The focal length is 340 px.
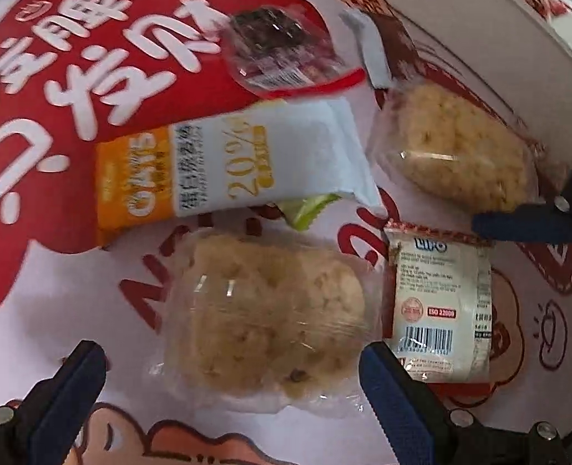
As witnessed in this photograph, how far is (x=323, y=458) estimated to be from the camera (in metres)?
0.130

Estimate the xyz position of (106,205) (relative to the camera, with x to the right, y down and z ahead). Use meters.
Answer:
(-0.076, -0.013, 0.131)

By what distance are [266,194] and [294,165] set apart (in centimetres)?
1.6

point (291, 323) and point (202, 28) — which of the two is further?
point (202, 28)

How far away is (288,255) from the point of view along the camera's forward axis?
0.422ft

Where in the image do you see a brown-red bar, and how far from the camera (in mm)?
(392, 38), 210 mm

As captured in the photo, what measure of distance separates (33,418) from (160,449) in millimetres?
80

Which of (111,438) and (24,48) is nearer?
(111,438)

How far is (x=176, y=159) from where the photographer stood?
0.135 metres

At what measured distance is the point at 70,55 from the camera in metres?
0.182

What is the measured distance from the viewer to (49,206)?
0.477 feet

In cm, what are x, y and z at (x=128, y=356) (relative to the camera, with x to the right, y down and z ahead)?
(-6.7, 5.4, 13.0)

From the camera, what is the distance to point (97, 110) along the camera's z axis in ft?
0.554

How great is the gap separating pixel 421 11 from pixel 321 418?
30.1 cm

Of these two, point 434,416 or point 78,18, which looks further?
point 78,18

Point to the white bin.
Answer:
(509, 21)

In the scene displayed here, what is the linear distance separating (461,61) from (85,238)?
310 millimetres

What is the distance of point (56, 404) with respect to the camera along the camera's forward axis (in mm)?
65

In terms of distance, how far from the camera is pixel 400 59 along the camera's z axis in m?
0.209
